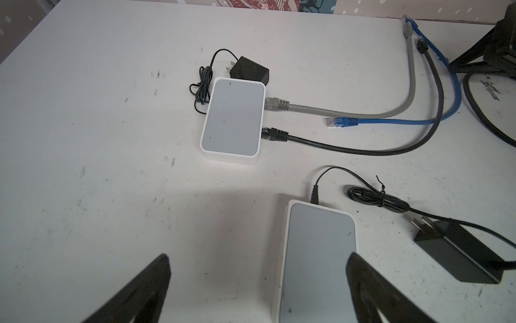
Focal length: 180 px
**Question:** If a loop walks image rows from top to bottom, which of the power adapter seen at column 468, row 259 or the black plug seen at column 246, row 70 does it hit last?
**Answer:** the power adapter

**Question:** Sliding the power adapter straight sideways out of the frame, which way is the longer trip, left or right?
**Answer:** left

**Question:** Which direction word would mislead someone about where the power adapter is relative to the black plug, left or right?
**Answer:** left

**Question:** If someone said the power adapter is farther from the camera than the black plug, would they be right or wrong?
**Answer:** wrong

